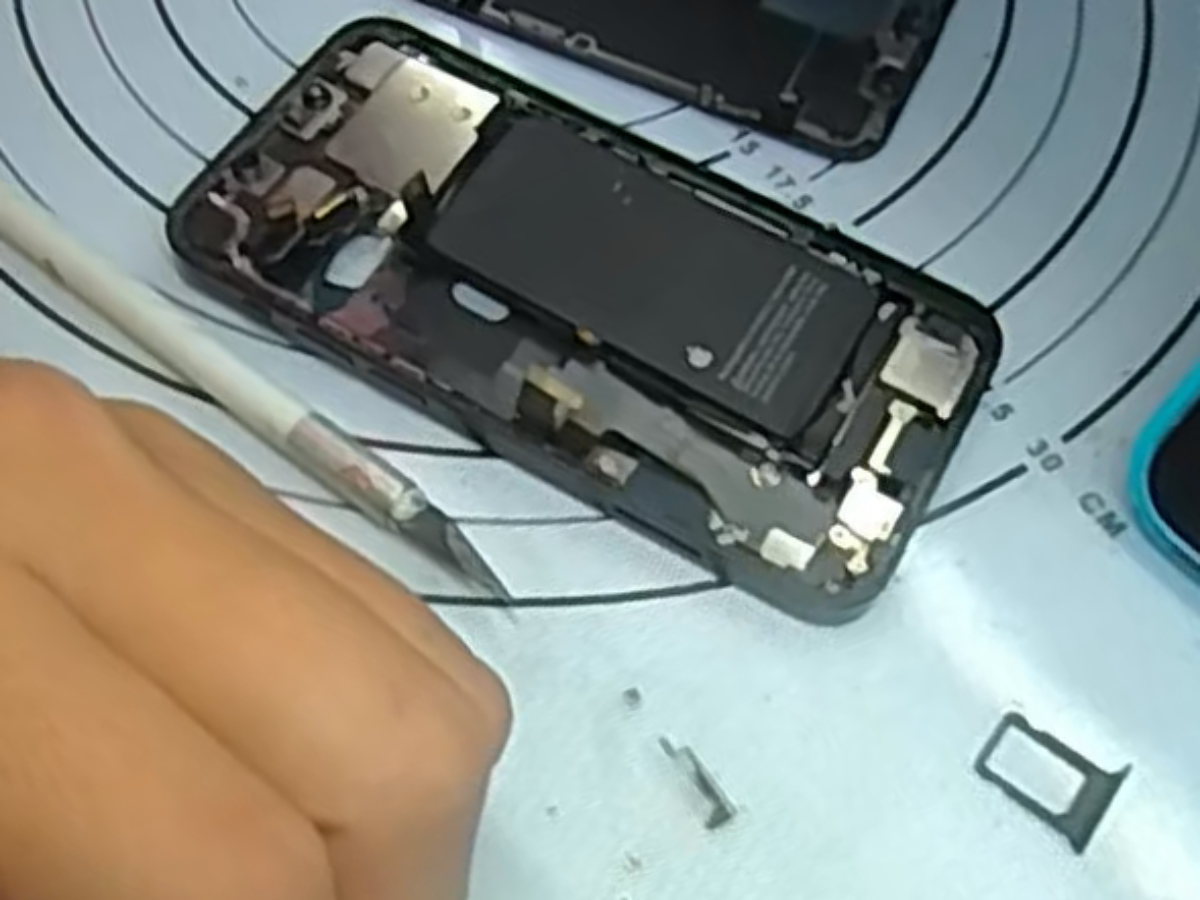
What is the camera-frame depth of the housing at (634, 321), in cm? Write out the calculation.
Edge pixels: (236, 139), (935, 488)
Physical size across the line of sight ≈ 13.0 cm
Size in the image = √((935 − 236)² + (488 − 139)²) = 781 px
Focal length ≈ 1400 px
Depth = focal length × physical size ÷ size in the image = 1400 × 13.0 ÷ 781 = 23.3 cm
